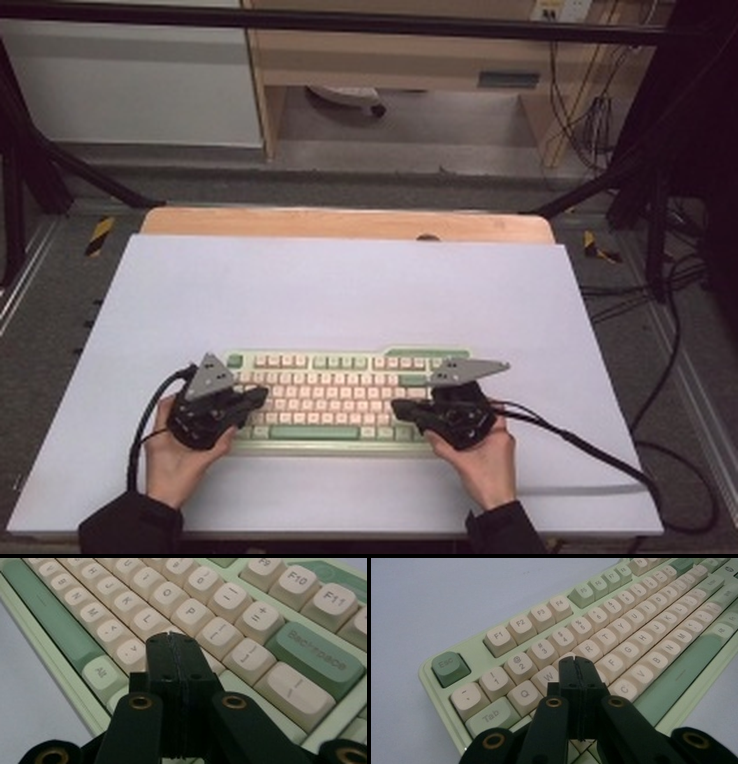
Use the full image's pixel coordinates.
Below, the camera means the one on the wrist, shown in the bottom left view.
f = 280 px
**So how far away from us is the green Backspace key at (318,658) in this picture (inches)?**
4.7 inches

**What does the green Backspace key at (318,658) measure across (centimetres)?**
1.7 centimetres

